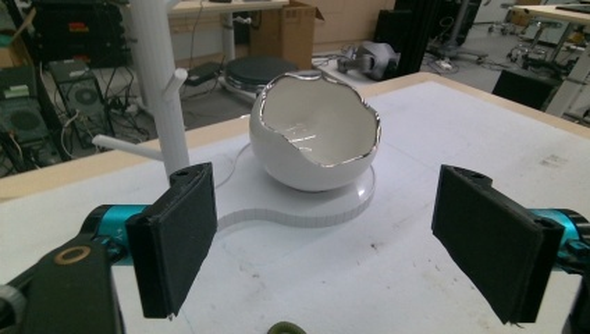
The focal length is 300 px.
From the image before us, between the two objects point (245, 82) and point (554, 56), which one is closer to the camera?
point (245, 82)

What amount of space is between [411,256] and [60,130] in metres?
1.536

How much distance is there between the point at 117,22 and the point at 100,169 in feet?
7.491

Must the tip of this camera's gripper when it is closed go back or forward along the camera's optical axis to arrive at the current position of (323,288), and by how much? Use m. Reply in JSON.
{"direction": "forward", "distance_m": 0.136}

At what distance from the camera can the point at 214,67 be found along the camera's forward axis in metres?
2.222

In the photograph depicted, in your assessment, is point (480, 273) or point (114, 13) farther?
point (114, 13)

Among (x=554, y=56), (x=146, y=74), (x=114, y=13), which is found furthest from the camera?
(x=554, y=56)

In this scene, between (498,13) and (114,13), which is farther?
(498,13)

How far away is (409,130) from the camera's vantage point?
489mm

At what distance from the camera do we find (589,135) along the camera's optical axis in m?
0.537

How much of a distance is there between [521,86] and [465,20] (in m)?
2.164

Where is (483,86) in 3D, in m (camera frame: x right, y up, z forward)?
(1.715, 0.731, 2.731)

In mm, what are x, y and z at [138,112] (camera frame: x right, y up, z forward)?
(-934, 329, 1792)

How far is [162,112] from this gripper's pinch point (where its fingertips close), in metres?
0.152

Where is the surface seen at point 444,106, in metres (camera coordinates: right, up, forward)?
(0.287, 0.117, 0.578)

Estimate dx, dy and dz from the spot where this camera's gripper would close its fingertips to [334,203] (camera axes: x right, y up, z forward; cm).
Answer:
(3.1, -3.1, 20.1)

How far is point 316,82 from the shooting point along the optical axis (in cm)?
33.7

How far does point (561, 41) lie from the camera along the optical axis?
3.349m

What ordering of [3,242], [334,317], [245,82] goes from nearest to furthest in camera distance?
[334,317], [3,242], [245,82]

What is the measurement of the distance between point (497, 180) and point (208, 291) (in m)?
0.376

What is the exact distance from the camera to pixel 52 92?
1.439 metres

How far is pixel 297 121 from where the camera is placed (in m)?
0.348

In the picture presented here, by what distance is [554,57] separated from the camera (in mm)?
3253

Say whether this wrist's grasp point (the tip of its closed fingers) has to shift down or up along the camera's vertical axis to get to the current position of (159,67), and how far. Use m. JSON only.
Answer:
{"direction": "up", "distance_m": 0.071}

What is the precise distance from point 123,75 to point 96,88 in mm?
880

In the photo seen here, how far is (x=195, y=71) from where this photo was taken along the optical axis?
2154 mm

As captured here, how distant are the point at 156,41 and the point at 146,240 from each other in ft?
0.532
